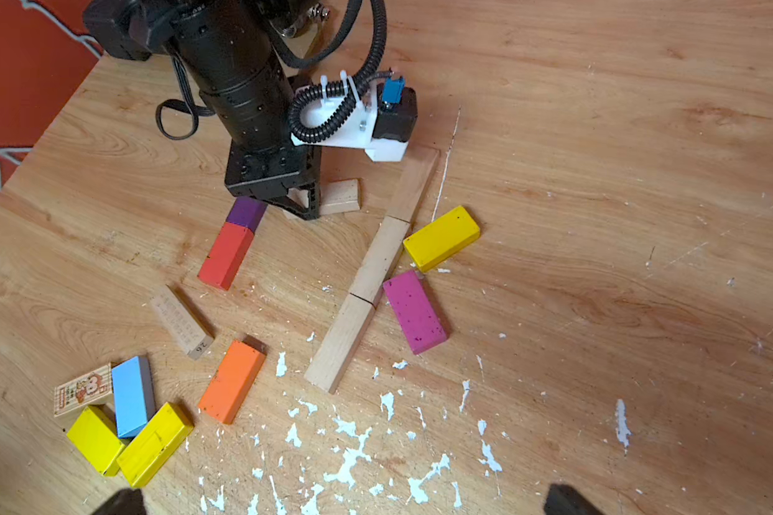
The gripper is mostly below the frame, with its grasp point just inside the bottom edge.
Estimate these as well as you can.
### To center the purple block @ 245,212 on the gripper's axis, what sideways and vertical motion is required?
10.5 cm left / 5.0 cm down

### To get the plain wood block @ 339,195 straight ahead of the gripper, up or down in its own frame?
down

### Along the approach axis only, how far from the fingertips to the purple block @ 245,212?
34.0 cm

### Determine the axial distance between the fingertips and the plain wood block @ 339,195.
33.4 cm

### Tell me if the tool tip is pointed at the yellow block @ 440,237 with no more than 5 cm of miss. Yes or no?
no

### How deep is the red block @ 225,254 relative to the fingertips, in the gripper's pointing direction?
30.9 cm

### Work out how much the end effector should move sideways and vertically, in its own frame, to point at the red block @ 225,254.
12.1 cm left / 8.0 cm down

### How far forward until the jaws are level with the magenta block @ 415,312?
22.5 cm

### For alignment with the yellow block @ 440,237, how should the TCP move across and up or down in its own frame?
7.8 cm right / 4.7 cm down

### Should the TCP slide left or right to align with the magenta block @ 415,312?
right

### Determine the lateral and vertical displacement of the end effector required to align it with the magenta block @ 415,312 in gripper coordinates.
5.3 cm right / 8.9 cm down

